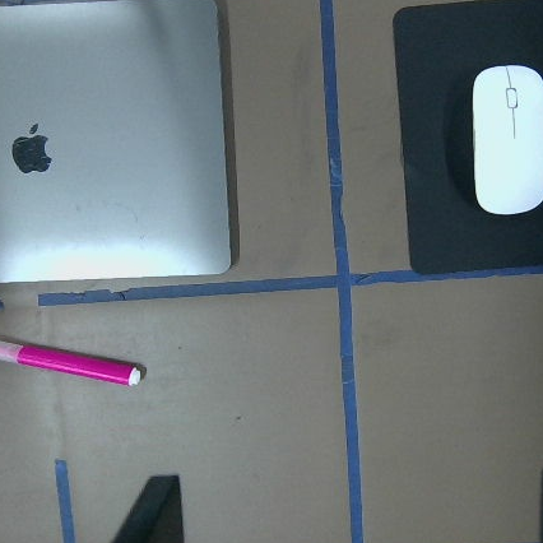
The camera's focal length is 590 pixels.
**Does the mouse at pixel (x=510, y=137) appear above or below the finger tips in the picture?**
Above.

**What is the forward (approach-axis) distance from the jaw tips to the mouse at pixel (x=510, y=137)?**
Roughly 0.299 meters.

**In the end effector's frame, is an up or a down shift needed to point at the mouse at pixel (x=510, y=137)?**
Up.

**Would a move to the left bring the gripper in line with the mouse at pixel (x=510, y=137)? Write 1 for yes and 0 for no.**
0

